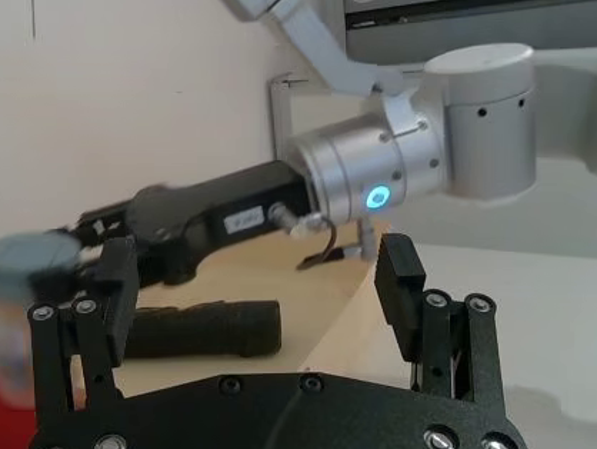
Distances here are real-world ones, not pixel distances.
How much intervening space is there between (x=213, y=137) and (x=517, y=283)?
1.322 ft

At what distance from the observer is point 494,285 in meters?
0.61

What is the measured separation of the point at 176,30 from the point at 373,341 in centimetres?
40.7

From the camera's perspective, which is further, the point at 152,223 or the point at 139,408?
the point at 152,223

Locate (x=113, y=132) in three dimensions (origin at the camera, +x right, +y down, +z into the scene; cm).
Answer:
(-19.2, -9.6, 56.5)

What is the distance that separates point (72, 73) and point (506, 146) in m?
0.39

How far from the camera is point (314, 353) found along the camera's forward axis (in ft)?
1.38

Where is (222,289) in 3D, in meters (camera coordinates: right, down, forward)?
(-0.089, 0.074, 0.644)

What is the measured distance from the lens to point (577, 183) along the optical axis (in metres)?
0.78

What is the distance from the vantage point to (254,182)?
11.74 inches

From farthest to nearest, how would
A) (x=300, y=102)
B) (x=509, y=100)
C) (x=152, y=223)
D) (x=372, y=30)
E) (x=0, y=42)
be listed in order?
(x=372, y=30) > (x=300, y=102) > (x=0, y=42) > (x=509, y=100) > (x=152, y=223)

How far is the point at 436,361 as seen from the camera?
0.14 metres

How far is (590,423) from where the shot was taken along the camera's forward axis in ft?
1.35

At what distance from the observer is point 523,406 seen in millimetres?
431

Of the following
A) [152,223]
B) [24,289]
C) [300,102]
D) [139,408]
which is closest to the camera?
[139,408]

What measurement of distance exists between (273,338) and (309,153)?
0.820ft

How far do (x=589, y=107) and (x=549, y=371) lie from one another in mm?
241

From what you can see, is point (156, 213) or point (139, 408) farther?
point (156, 213)

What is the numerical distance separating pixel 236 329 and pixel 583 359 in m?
0.28

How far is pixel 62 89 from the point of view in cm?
49.5

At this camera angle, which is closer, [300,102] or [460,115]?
[460,115]

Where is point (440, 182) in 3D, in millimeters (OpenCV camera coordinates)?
(79, -24, 326)

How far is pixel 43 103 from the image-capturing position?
47.7cm
